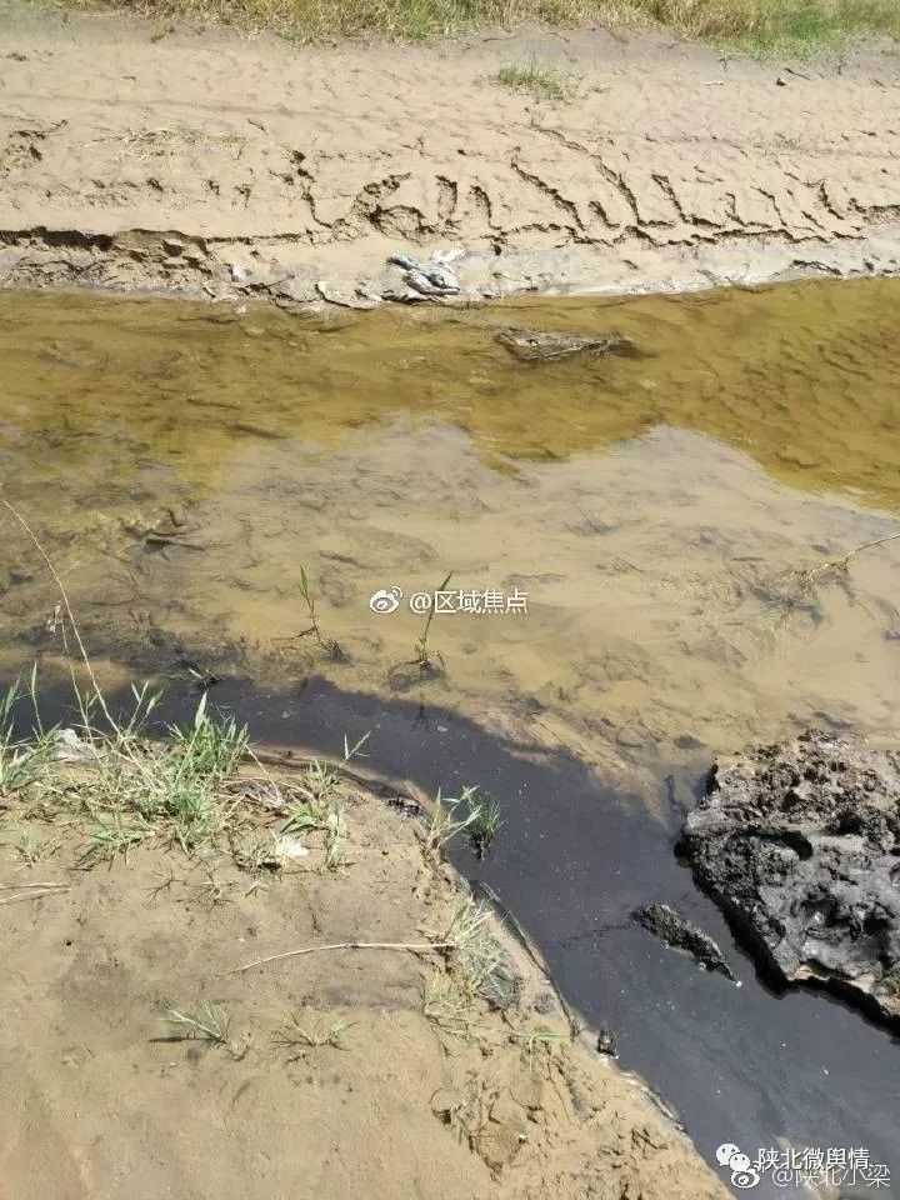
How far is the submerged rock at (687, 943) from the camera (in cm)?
277.7
